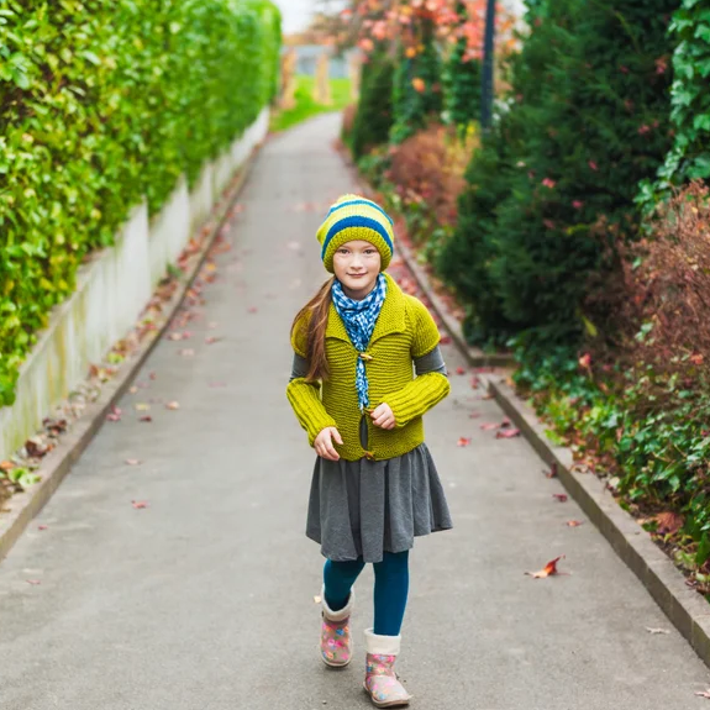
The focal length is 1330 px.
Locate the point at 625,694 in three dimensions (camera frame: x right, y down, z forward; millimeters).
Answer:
(1057, 1327, 5183)

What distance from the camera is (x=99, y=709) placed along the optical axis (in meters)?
5.08

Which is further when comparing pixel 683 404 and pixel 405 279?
pixel 405 279

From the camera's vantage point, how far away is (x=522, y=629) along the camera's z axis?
5.95 meters

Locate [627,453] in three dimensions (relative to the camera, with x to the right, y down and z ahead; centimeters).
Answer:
(161, 58, 784)

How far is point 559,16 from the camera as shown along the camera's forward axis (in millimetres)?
11507

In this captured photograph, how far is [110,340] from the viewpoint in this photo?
1258cm

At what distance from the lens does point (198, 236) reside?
2211 centimetres

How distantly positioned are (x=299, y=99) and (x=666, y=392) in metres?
69.1

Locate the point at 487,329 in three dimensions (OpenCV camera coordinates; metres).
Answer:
(1.24, -0.24, 12.42)

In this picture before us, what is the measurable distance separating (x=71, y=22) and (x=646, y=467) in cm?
558

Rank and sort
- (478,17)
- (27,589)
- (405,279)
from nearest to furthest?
1. (27,589)
2. (405,279)
3. (478,17)

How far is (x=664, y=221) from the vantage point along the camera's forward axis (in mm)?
8061

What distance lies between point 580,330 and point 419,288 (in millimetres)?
6527

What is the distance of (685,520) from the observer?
22.1 ft

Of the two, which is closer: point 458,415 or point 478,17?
point 458,415

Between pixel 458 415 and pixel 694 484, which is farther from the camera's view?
pixel 458 415

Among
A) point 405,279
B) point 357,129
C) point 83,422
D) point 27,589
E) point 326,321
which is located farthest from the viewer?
point 357,129

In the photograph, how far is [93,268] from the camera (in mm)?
11563

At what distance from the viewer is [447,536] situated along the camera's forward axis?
742 cm

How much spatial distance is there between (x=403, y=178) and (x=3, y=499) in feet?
54.1

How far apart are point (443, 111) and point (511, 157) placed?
1241 cm

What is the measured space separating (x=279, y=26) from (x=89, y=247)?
4619cm
